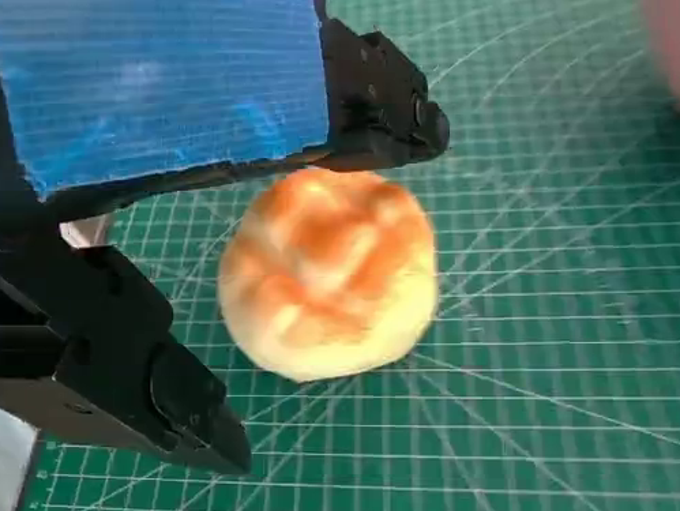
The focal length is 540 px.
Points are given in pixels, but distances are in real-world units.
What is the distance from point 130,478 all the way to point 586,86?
0.26 m

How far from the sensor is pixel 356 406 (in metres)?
0.19

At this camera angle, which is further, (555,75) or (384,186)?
(555,75)

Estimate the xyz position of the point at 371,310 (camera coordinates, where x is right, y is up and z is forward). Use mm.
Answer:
(10, -17, 166)

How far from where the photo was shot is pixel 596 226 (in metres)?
0.21

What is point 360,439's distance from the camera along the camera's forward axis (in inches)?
7.16

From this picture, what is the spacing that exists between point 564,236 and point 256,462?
143 mm

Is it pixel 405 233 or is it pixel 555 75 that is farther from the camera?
pixel 555 75

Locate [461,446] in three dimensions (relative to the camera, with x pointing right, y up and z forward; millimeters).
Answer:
(40, -62, 177)

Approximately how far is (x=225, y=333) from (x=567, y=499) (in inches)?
5.10

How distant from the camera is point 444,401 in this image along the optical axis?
18.5 centimetres

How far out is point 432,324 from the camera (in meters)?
0.20

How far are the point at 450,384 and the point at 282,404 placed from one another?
0.194 feet

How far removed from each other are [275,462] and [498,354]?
0.280 ft

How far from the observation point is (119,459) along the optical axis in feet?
0.62

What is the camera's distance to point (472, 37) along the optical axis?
0.28 m

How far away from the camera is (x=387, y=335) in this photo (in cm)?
16.8

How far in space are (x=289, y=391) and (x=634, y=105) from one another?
19.8 cm

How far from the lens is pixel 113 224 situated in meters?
0.24

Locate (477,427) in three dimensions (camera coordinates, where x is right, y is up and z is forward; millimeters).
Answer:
(45, -57, 179)

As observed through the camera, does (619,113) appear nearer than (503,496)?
No
